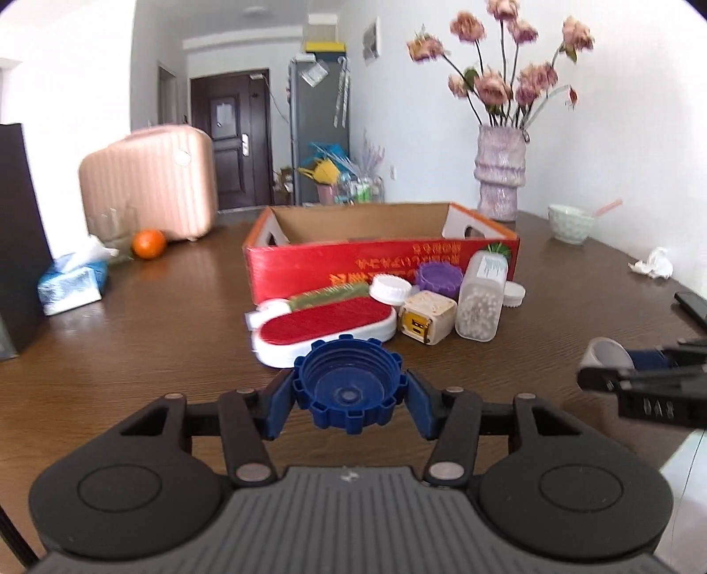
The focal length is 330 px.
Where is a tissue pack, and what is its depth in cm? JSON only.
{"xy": [73, 287], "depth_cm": 35.3}
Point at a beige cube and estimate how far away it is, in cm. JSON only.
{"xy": [426, 318], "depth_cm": 28.7}
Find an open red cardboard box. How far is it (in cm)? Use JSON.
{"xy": [379, 264], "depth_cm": 36.0}
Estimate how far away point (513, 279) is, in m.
0.431
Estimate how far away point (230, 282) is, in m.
0.430
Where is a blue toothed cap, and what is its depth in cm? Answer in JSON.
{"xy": [348, 382], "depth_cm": 14.2}
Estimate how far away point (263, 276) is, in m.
0.340
